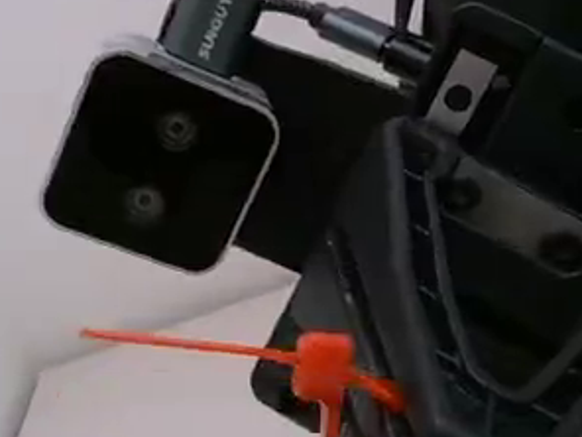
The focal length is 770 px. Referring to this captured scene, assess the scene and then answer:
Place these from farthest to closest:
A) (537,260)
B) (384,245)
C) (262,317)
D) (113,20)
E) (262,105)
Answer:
(262,317) → (113,20) → (262,105) → (537,260) → (384,245)

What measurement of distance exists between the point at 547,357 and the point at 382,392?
0.056 m

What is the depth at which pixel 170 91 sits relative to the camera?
0.520 feet

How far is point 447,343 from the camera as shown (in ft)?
0.333

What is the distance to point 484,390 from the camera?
9.5 cm

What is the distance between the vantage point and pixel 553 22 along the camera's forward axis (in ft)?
0.726

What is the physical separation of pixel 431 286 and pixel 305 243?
72 millimetres

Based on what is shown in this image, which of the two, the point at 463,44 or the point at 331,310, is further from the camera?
the point at 463,44

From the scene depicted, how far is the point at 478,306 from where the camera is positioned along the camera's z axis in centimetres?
14.4

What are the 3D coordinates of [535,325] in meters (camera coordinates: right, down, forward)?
(0.045, 0.020, 0.141)

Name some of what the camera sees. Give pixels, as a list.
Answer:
- cable tie [325, 365]

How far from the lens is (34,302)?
98.6 centimetres

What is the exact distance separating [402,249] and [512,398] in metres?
0.030

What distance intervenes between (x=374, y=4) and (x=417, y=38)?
707mm

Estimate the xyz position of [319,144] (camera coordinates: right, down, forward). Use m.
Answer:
(0.007, -0.017, 0.178)

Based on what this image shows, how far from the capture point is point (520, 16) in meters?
0.222

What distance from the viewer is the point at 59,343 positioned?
101.5cm

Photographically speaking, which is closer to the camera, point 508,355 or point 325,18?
point 508,355
